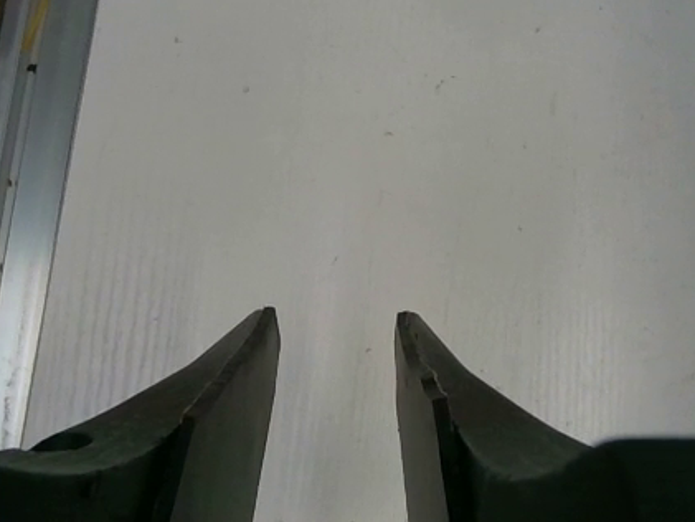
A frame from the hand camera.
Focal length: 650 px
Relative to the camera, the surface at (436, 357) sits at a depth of 11.4 cm.
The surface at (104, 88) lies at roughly 28.0 cm from the camera.
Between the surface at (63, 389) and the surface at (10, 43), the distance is 15.4 cm.
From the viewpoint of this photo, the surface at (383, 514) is 26.3 cm away.
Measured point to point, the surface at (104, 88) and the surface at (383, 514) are 21.5 cm apart.
